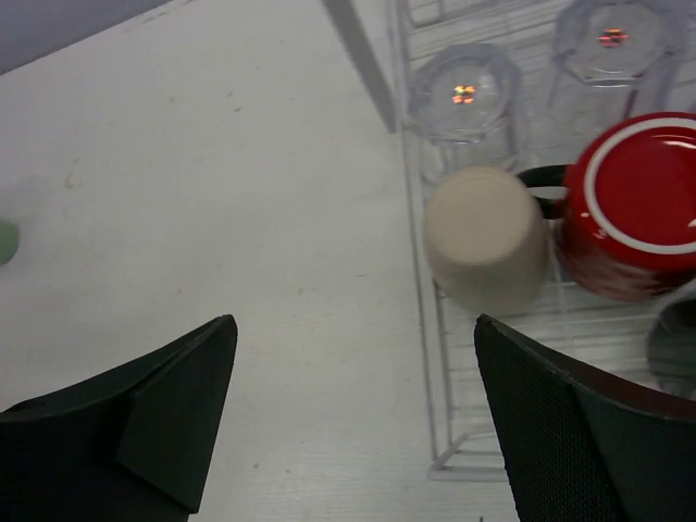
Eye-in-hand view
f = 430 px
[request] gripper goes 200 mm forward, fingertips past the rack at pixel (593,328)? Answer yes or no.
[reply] Yes.
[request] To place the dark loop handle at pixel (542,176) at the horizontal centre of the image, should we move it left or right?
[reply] left
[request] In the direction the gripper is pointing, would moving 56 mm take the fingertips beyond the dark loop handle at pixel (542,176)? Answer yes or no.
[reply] No.
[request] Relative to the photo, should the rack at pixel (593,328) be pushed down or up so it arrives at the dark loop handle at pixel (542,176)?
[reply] up
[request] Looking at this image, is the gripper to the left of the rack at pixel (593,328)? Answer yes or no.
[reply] Yes.
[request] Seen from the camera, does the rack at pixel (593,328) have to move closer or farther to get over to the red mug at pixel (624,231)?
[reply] closer
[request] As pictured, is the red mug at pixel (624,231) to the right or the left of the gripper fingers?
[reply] right
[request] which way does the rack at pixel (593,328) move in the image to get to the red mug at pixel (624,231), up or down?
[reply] up
